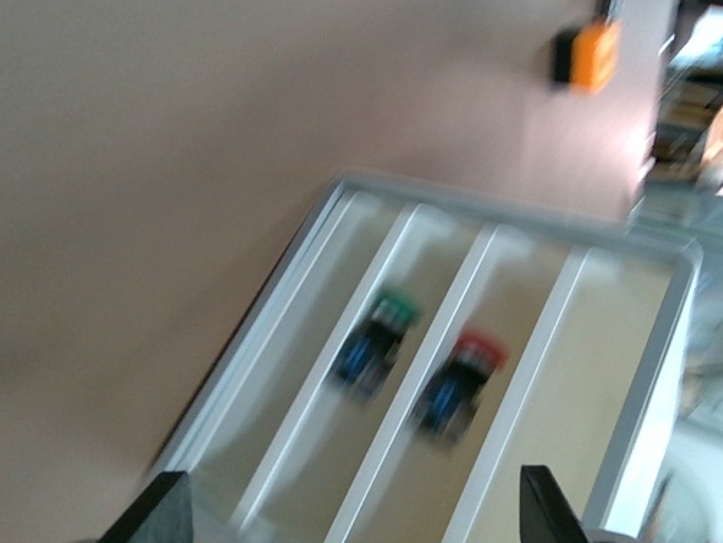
Point to a red-capped button. If something is missing from the image, reply "n/a".
<458, 378>
Let me know whether pixel <324, 257> is farther from the camera than 110 centimetres.
No.
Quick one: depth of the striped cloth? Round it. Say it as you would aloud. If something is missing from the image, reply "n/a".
n/a
